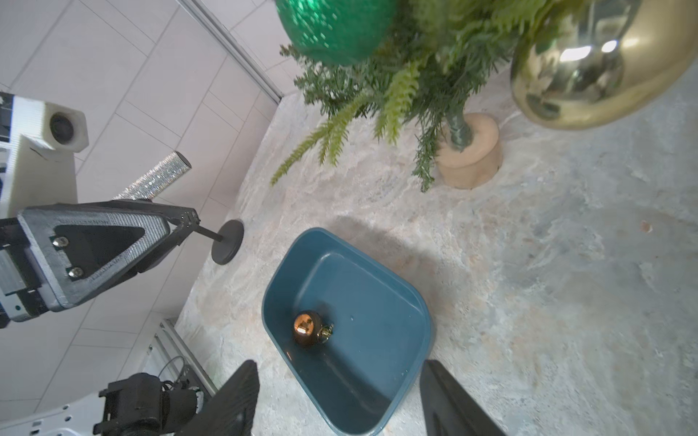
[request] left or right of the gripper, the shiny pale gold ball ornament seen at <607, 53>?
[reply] Right, that's it.
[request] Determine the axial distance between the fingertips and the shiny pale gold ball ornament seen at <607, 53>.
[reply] Close to 4.9 cm.
